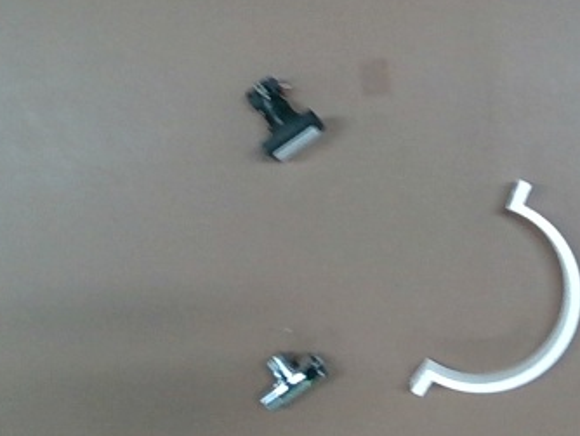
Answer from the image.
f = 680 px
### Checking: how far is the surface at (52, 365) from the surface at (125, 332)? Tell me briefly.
Just about 7.2 centimetres.

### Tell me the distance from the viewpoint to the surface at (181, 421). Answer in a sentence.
The camera is 59.5 centimetres from the surface at (181, 421).

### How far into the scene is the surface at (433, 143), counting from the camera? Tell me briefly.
54.6 centimetres.

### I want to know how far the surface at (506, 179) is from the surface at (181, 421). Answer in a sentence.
It's about 34.4 centimetres.

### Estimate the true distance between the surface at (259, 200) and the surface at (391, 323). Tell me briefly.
About 15.1 centimetres apart.

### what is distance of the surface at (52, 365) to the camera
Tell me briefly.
Close to 61.2 centimetres.

